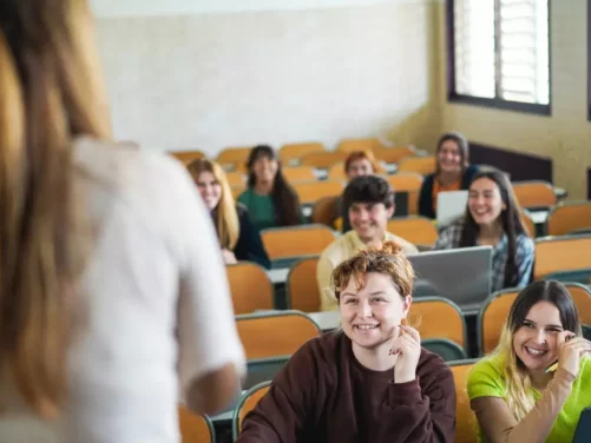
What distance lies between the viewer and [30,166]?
3.60ft

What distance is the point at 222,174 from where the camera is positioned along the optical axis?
17.4 ft

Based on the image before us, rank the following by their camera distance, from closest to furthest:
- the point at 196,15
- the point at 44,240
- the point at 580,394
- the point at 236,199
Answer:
the point at 44,240
the point at 580,394
the point at 236,199
the point at 196,15

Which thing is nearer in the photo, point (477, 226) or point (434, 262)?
point (434, 262)

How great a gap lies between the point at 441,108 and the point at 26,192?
32.0 feet

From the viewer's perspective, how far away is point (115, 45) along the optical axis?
990 cm

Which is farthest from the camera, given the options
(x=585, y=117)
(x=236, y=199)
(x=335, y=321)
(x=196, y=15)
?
(x=196, y=15)

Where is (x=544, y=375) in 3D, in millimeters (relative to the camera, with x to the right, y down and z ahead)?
(719, 445, 2883)

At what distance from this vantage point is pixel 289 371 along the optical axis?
101 inches

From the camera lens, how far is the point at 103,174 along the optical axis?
1.12m

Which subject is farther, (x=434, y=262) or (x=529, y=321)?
(x=434, y=262)

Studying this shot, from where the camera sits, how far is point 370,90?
34.6ft

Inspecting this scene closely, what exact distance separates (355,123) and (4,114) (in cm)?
956

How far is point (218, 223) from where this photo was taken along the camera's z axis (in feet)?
17.4

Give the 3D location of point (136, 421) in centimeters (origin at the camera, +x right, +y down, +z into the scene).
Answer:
(-18, 23, 114)

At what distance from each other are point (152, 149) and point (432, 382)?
1.56 m

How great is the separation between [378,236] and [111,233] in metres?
3.45

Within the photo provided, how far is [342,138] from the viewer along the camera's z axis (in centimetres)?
1054

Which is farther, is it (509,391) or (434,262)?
(434,262)

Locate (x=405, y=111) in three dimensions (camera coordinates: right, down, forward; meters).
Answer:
(1.17, -1.18, 10.63)

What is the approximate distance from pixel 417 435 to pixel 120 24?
8.12 m

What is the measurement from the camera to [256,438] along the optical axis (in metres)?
2.43

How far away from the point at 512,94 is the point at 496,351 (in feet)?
20.8
